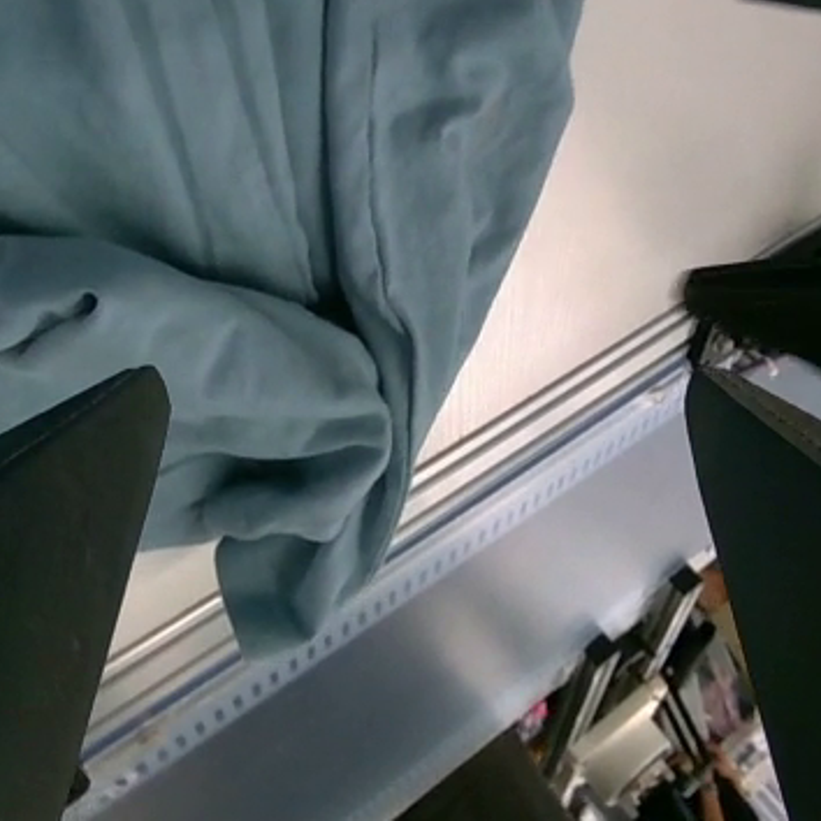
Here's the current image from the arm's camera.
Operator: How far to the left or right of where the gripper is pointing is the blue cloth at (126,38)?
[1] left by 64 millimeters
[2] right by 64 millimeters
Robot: 1
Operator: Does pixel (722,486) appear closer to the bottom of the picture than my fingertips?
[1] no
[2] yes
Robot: 2
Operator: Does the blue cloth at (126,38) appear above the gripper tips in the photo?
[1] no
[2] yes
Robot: 2
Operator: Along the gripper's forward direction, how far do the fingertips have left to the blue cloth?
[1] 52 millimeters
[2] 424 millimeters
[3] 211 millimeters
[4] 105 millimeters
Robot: 4
